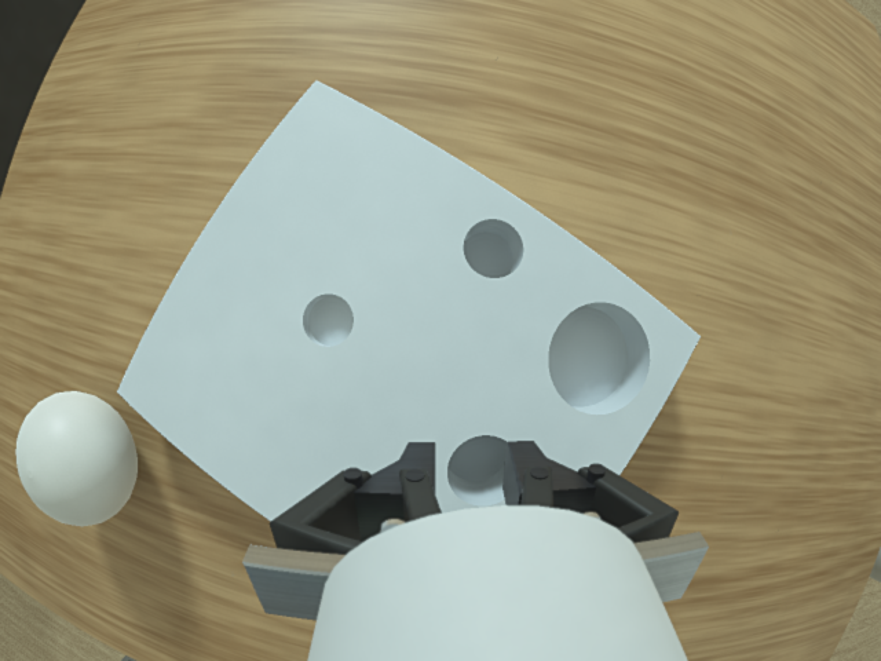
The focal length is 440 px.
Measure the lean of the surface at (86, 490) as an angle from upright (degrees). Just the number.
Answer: 39
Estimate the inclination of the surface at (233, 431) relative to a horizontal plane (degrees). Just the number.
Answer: 0
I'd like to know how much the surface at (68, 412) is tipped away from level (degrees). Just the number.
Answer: 63
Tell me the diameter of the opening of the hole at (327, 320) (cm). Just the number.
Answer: 2.0
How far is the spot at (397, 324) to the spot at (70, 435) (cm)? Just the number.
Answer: 15.4
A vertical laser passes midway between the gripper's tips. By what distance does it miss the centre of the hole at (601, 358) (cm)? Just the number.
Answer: 6.4
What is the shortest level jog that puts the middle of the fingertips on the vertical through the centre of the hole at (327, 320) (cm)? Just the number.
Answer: 6.7
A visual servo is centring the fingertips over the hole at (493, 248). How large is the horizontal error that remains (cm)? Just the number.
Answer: 7.4
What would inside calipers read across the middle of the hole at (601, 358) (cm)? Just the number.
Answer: 4.5
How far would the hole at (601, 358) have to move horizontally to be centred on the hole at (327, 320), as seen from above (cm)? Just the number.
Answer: 10.9
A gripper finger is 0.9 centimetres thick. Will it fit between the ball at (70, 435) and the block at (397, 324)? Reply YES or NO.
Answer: YES
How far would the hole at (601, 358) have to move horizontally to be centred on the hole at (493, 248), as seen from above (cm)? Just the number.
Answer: 6.1
